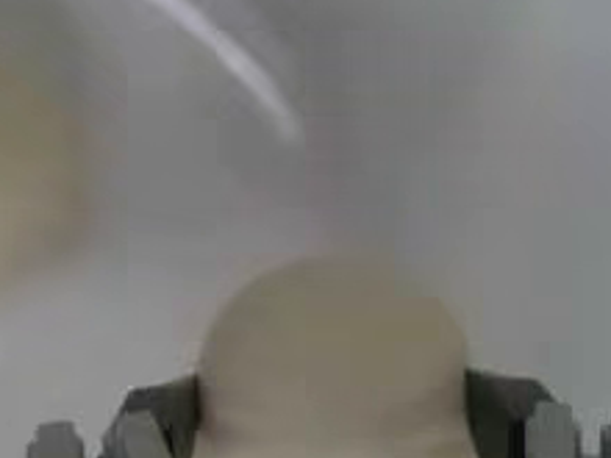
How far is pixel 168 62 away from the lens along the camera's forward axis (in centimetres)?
29.0

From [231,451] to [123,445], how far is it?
0.055 m

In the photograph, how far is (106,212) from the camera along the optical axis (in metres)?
0.291

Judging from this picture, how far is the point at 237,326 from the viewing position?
9.31 inches

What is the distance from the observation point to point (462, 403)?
0.235 metres

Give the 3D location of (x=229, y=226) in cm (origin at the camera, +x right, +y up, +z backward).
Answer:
(-2.5, 0.1, -30.1)

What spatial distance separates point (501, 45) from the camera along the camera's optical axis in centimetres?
33.5

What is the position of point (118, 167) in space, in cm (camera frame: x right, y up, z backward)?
(-6.0, 1.9, -29.1)

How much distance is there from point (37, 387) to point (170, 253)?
5.8 cm

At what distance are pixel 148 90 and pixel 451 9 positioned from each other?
0.115 metres

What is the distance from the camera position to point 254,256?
30.4cm

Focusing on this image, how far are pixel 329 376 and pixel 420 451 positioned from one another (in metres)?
0.029

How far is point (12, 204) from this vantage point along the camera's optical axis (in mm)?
283

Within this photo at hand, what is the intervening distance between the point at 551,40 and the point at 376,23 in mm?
71

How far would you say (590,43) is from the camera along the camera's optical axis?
34.6cm

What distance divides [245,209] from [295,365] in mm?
81

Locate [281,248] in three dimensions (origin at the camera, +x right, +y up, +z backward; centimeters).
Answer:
(-0.8, -0.6, -30.6)

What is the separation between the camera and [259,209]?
0.994 ft
